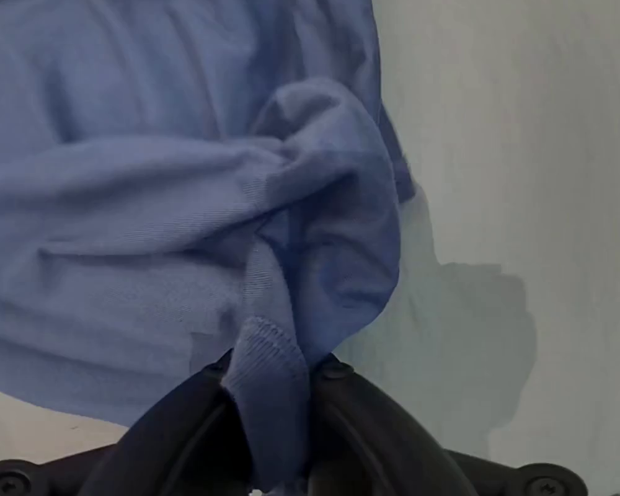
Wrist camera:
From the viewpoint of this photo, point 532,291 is 0.153 m away.
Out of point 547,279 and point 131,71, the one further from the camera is point 131,71.
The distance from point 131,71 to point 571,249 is 0.268 m.
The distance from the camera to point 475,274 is 0.156 m.
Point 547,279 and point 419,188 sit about 0.081 m from each other.
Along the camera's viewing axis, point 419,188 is 0.159 m out.
